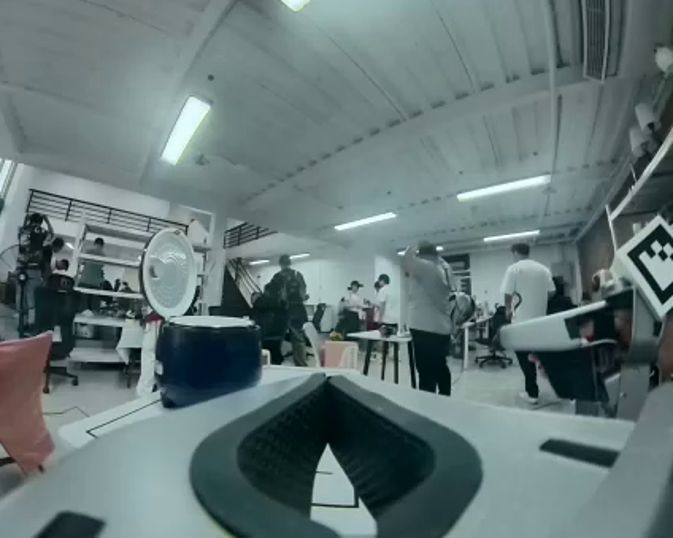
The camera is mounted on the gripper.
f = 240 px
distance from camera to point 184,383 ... 0.4 m.
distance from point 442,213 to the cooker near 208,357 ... 4.7 m.
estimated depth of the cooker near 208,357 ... 0.5 m.
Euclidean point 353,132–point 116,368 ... 4.1 m.
